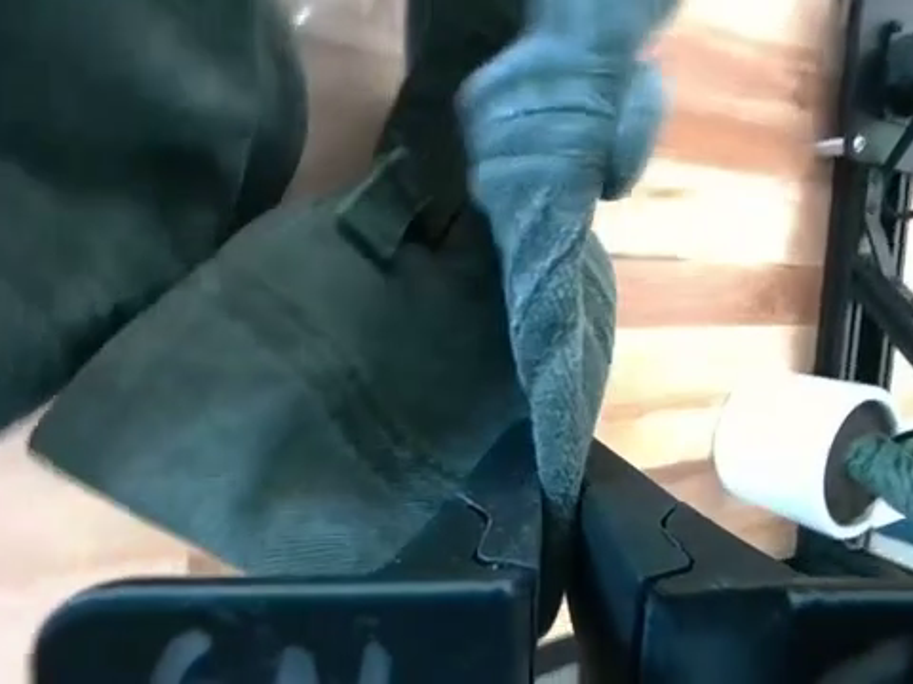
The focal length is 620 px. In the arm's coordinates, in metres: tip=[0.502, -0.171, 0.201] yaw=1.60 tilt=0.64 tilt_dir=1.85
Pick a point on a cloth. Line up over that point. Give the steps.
Cloth: pixel (96, 120)
Going straight down, the gripper lands at: (269, 323)
Gap right in the picture ≈ -0.054 m
Gap up in the picture ≈ 0.075 m
Picture right, in the arm's axes = (cos(yaw), sin(yaw)) = (cos(1.60), sin(1.60)) = (-0.029, 1.000)
Picture up, in the arm's axes = (-sin(yaw), cos(yaw)) = (-1.000, -0.029)
Move = gap right × picture right + gap up × picture up = -0.054 × (-0.029, 1.000) + 0.075 × (-1.000, -0.029) = (-0.073, -0.056) m
New position = tip + move = (0.502, -0.171) + (-0.073, -0.056) = (0.429, -0.227) m
Length of the move = √((-0.073)² + (-0.056)²) = 0.092 m
Lined up before moving (within 0.02 m)? 0.092 ≥ 0.02, so no
